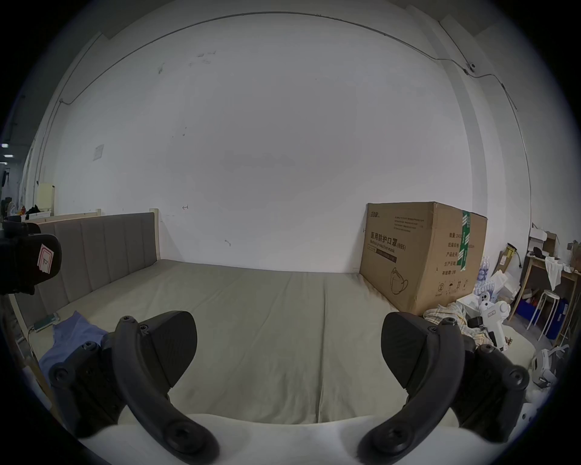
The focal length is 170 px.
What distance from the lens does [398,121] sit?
0.97 metres

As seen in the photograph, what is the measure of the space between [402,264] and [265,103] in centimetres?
127.9

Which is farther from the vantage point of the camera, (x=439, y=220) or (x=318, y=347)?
(x=439, y=220)

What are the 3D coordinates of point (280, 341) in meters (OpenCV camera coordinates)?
(-0.031, 0.335, 0.460)

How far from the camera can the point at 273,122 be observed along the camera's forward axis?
0.99 meters

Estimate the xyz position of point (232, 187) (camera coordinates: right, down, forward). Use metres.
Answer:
(-0.377, -0.292, 1.045)

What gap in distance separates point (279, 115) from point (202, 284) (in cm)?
113.3

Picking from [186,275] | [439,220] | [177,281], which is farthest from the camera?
[186,275]

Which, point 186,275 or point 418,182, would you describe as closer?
point 186,275

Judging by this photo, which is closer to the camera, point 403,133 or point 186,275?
point 186,275

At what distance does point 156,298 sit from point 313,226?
0.96 m

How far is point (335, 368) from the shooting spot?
1.155ft

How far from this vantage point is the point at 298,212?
1.08 metres

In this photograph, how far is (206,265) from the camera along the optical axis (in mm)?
1061

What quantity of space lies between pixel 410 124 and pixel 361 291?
1328mm

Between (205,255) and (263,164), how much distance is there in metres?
0.73

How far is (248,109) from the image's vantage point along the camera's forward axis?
96.6cm

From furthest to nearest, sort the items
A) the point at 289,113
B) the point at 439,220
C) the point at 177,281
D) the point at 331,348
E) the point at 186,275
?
the point at 289,113 → the point at 186,275 → the point at 177,281 → the point at 439,220 → the point at 331,348

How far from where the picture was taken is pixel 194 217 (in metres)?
1.06

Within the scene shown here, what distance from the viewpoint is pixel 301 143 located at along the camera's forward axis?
3.321ft

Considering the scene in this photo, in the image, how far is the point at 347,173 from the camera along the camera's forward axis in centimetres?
104.9

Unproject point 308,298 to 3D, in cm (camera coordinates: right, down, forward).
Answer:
(8.3, 30.4, 76.2)

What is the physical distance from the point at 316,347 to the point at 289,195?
0.86 meters
